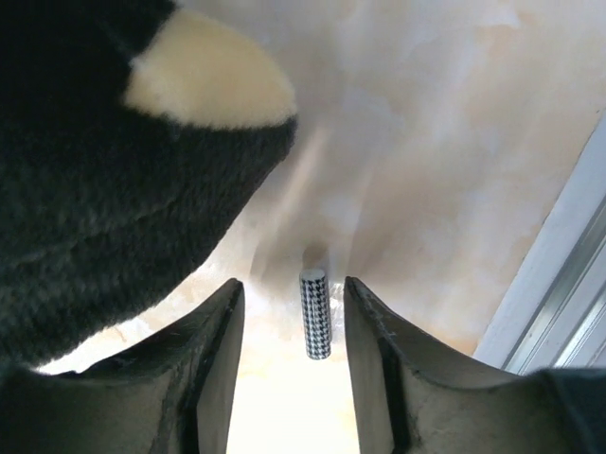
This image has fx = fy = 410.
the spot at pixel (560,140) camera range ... 12.8 centimeters
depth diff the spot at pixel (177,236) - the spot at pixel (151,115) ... 2.2 centimeters
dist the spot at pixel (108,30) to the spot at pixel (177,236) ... 4.4 centimeters
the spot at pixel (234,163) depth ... 9.4 centimeters
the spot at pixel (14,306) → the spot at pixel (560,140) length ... 15.1 centimeters
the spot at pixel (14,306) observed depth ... 7.6 centimeters
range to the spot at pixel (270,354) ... 17.2 centimeters
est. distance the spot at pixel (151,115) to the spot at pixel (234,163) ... 2.4 centimeters
